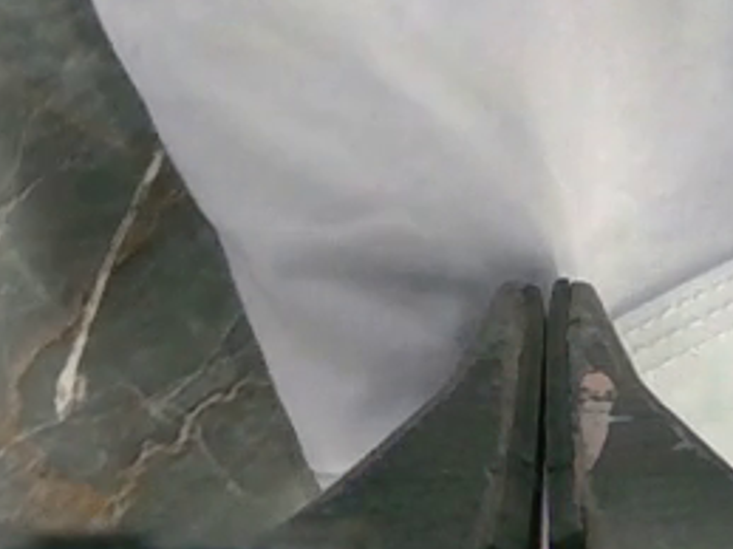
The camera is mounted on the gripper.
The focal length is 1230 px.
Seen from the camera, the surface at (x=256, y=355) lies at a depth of 16.0 centimeters.
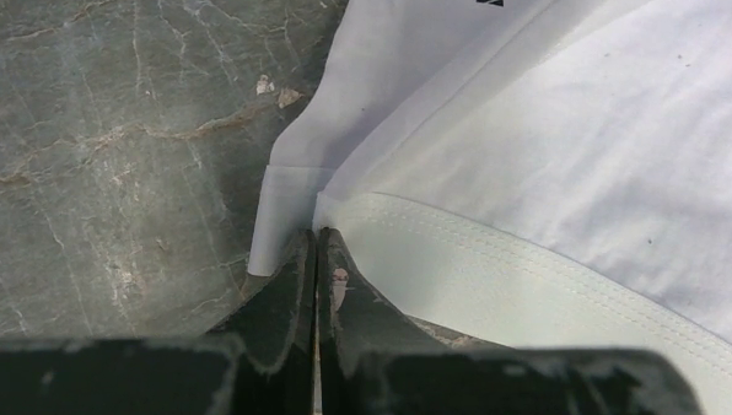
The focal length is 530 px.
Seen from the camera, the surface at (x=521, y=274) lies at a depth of 16.8 centimeters.
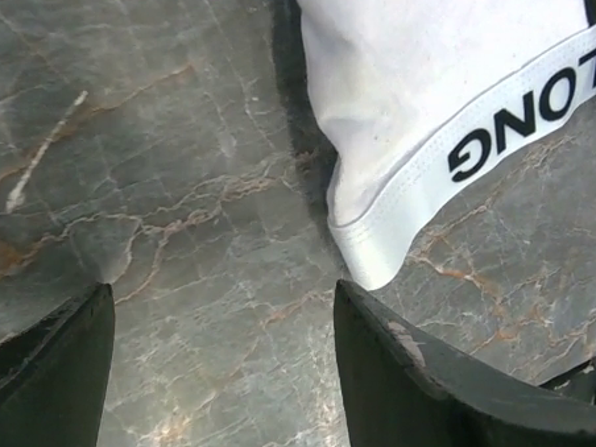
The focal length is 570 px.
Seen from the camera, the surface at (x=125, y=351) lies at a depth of 15.8 centimeters.
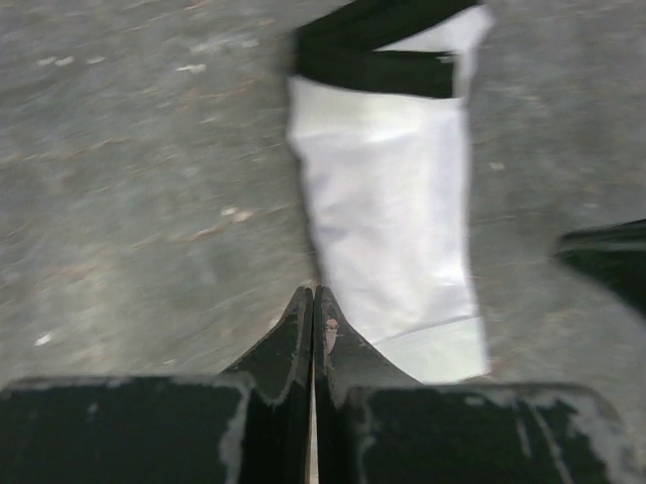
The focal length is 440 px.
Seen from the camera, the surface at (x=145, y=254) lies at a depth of 21.5 centimeters.
